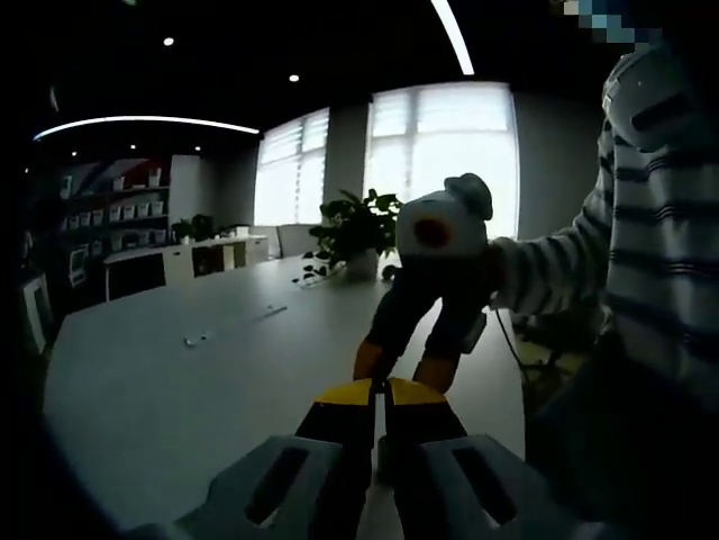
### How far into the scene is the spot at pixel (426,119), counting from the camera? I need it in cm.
229.4 centimeters.

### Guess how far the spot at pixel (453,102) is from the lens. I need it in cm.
209.9 centimeters.

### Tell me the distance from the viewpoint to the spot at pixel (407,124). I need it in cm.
240.3 centimeters.

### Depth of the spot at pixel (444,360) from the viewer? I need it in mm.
149 millimeters.

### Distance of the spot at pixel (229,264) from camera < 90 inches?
No.

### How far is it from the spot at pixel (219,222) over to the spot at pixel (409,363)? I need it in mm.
5618 millimeters.

